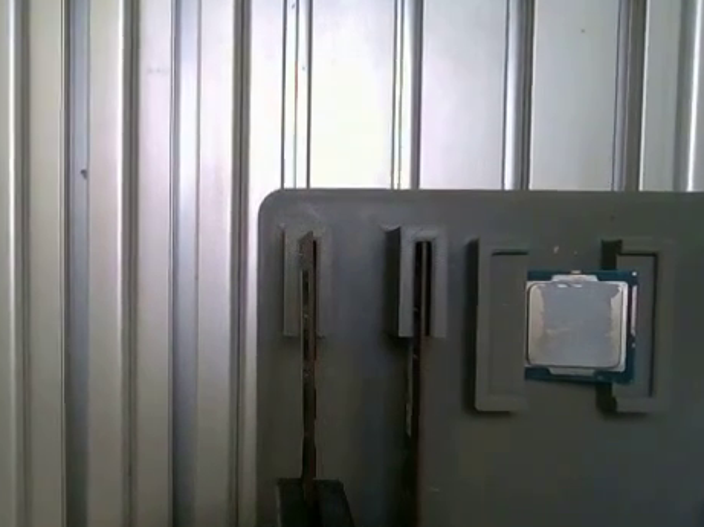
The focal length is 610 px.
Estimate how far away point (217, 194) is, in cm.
21.4
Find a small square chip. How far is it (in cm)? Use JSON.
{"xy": [578, 312], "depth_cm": 19.9}
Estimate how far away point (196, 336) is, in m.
0.217
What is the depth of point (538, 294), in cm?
20.2
